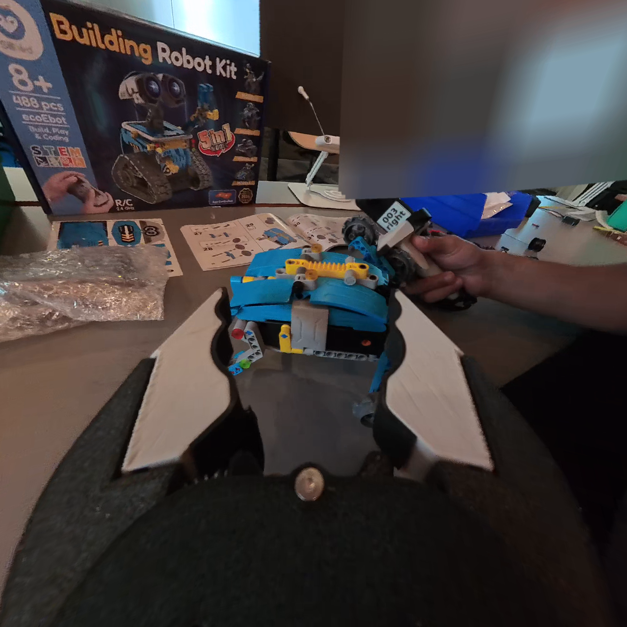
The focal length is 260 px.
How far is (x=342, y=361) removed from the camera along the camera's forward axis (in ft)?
0.870

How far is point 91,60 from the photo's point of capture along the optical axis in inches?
11.67

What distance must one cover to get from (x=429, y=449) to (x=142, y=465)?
65 millimetres

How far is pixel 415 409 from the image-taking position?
0.071 metres

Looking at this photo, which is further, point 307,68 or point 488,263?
point 307,68

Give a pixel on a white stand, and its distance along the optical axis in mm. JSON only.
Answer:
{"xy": [319, 163], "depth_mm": 588}

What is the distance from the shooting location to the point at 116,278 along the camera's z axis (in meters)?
0.234

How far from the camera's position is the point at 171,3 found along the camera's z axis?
2.587 m

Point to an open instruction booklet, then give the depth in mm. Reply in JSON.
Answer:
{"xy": [244, 241], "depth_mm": 405}

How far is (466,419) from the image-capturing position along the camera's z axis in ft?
0.223

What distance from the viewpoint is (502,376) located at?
29.3 cm

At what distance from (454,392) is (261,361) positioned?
0.196 m

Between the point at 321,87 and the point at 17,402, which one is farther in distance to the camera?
the point at 321,87

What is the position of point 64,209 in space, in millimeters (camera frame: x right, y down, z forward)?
(-350, -146, 370)

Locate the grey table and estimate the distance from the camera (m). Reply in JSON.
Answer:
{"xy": [85, 380], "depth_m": 0.203}

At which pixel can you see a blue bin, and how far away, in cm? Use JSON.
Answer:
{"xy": [458, 214], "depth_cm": 61.8}

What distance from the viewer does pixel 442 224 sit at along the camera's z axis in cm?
66.4

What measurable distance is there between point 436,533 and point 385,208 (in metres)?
0.390

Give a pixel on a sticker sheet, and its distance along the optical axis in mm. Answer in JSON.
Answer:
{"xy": [112, 234], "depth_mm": 361}

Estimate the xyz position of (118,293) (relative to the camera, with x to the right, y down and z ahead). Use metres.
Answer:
(-0.171, -0.018, 0.230)

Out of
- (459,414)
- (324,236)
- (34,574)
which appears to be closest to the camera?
(34,574)

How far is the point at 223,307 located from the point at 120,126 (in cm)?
39.6
